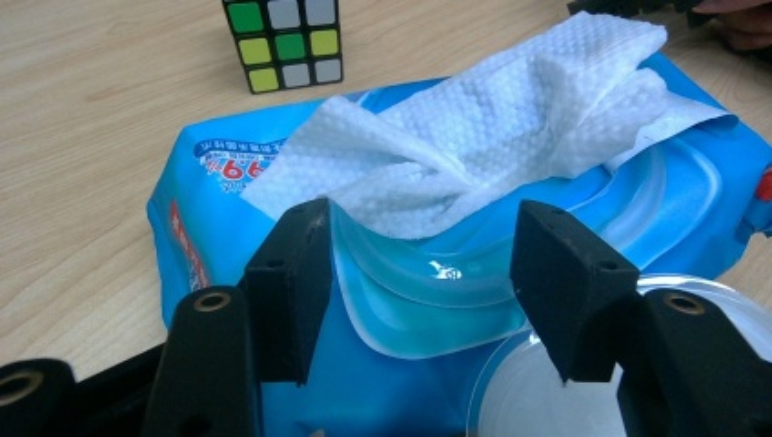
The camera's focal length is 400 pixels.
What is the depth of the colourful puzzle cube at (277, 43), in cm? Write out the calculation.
Physical span ≈ 5.5 cm
Edges: (236, 46), (340, 40)
Span in the image = √((340 - 236)² + (46 - 40)²) = 104 px
Distance = focal length · physical span / span in the image = 400 · 5.5 / 104 = 21.2 cm
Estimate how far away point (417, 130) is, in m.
0.143
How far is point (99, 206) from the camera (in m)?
0.188
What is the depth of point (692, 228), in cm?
13.6
